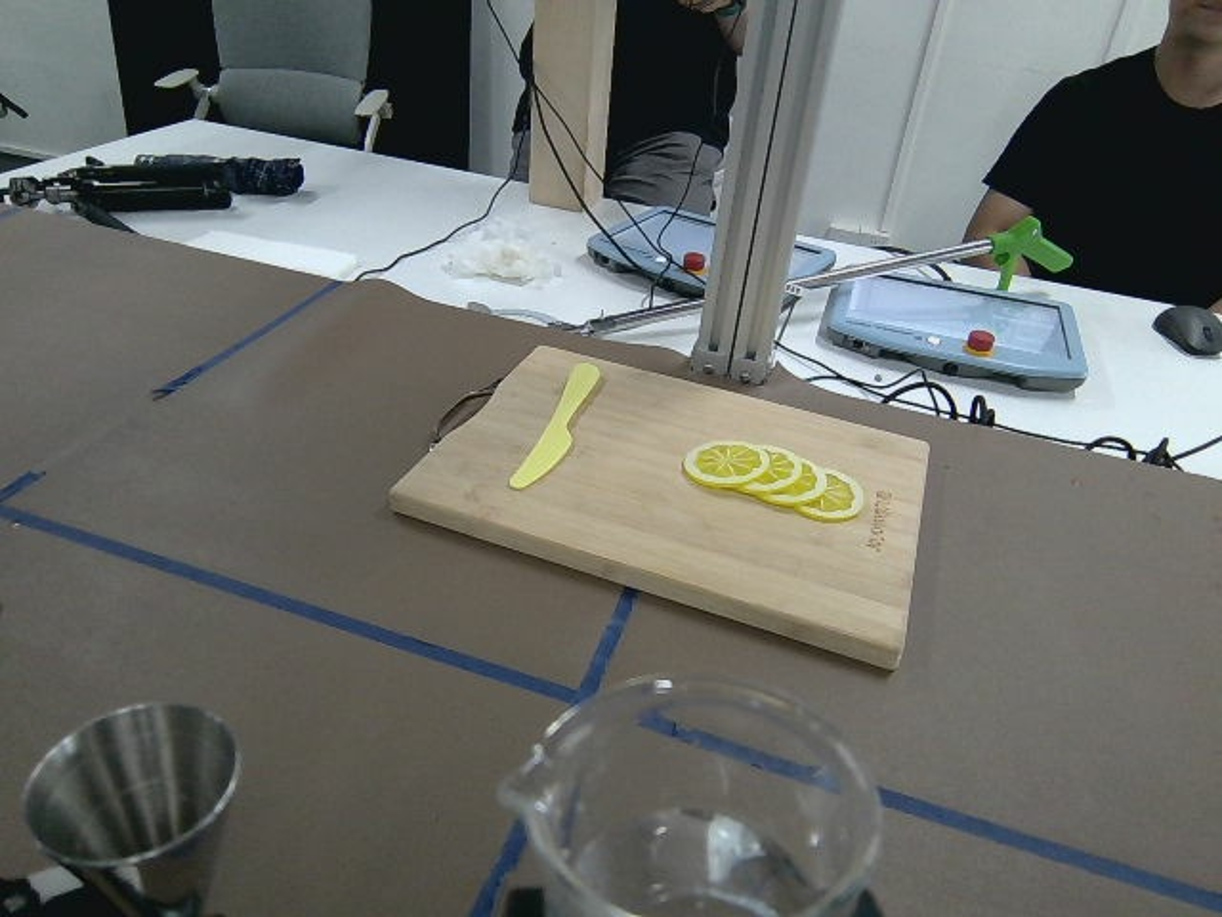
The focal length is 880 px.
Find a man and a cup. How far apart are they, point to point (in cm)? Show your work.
Man: at (1114, 161), depth ≈ 149.1 cm
Cup: at (125, 803), depth ≈ 23.7 cm
Gap across the image ≈ 114.4 cm
Depth gap = 149.1 - 23.7 = 125.4 cm
Total distance = √(gap across the image² + depth gap²) = √(114.4² + 125.4²) = 169.7 cm
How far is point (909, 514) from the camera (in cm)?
59.7
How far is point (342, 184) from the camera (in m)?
1.413
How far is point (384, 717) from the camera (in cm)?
44.8
